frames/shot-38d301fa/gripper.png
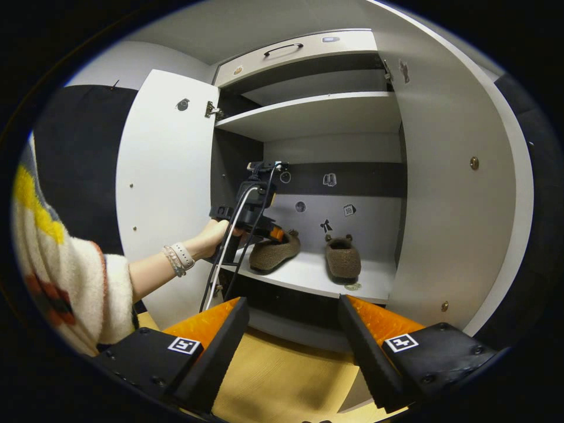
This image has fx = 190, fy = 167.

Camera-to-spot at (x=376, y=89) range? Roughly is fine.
0.46 m
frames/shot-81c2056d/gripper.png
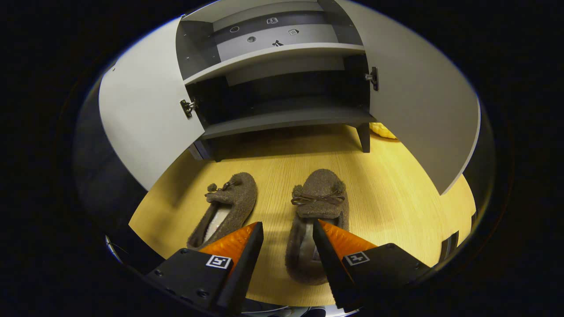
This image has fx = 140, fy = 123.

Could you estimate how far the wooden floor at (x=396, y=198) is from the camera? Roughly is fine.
0.21 m
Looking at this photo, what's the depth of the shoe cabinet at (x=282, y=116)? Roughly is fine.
0.35 m
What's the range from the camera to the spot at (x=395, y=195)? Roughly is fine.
0.21 m
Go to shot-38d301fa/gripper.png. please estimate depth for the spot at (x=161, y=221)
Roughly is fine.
0.37 m
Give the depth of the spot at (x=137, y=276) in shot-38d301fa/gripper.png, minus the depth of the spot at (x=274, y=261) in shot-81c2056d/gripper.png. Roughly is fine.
0.04 m
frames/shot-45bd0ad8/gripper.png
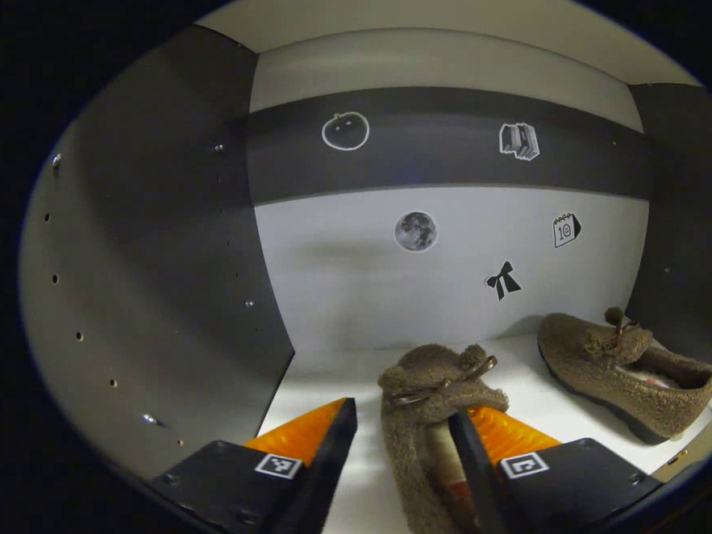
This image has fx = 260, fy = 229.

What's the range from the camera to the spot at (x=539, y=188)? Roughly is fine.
0.18 m
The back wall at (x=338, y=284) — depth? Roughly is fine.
0.26 m
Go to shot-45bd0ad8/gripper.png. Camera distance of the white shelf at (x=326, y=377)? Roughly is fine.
0.25 m
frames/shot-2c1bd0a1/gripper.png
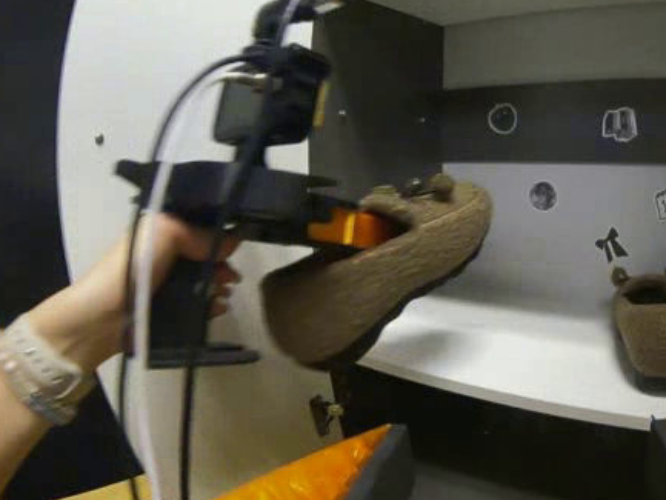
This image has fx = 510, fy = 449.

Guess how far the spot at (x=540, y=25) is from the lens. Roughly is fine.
0.56 m
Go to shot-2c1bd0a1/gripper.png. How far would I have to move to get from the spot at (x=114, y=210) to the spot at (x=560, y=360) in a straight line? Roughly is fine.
0.44 m
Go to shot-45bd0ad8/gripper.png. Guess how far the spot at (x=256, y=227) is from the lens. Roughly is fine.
0.26 m
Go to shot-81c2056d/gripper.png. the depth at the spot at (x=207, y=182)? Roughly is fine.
0.38 m
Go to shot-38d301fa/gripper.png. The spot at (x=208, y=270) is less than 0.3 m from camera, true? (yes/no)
no
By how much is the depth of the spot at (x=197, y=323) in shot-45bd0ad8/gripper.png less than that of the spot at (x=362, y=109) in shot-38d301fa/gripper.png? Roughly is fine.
0.21 m
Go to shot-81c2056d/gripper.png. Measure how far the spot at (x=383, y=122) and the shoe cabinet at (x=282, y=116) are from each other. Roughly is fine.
0.24 m
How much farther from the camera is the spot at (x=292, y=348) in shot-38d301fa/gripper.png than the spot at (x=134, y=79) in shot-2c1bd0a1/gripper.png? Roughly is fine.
0.07 m
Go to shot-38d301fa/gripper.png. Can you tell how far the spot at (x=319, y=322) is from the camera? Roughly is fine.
0.46 m
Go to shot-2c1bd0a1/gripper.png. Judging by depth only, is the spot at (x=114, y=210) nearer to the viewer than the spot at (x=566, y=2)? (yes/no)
yes
